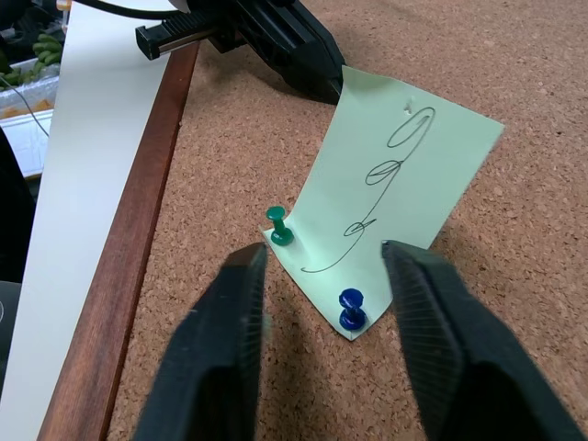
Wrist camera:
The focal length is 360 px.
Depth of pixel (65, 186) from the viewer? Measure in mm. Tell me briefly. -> About 182 millimetres from the camera.
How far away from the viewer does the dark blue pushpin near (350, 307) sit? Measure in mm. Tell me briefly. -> 100 millimetres, roughly.
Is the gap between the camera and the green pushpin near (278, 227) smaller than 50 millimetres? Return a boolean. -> false
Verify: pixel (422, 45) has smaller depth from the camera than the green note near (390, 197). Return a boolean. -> false
